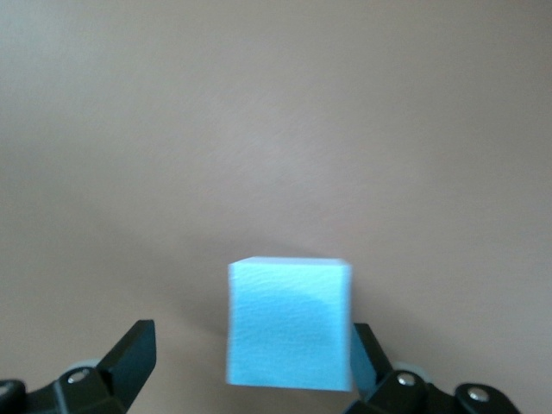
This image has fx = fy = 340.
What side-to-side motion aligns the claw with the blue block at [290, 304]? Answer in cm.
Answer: Right by 1.6 cm
